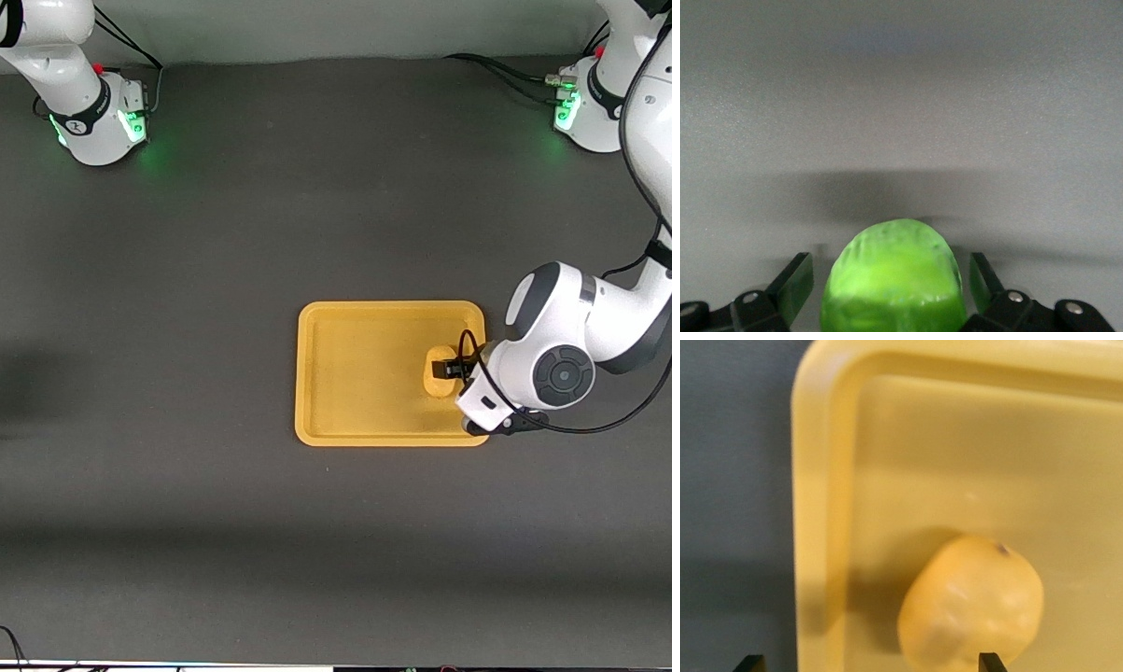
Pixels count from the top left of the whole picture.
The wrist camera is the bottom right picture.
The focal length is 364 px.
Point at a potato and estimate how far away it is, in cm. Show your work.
Position in the image: (967, 612)
Opposite edges: (913, 668), (1023, 558)
Size in the image = √((1023 - 913)² + (668 - 558)²) = 156 px
True size ≈ 8.5 cm
Depth = focal length · true size / size in the image = 364 · 8.5 / 156 = 19.8 cm
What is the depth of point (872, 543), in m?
0.191
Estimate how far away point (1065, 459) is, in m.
0.180
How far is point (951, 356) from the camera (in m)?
0.138
